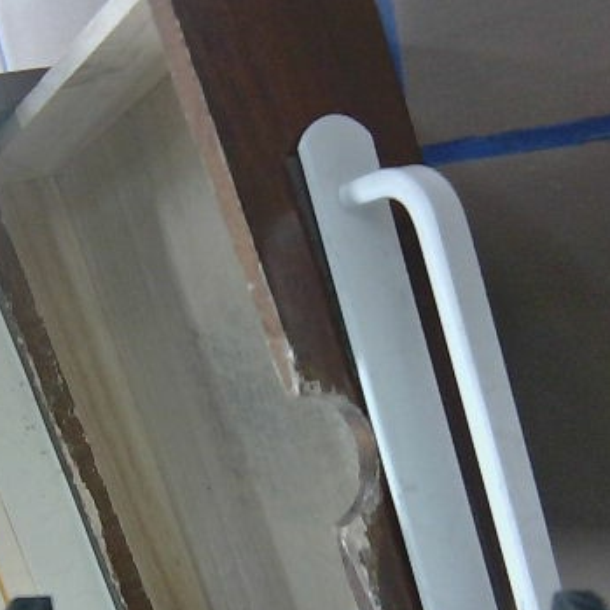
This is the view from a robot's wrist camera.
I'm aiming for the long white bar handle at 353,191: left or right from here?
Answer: Right
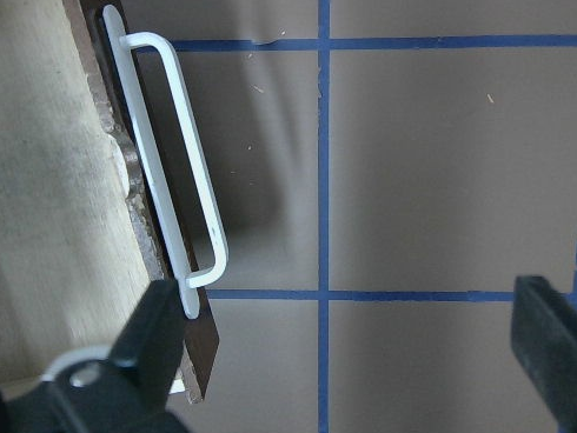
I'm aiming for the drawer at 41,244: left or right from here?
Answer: Left
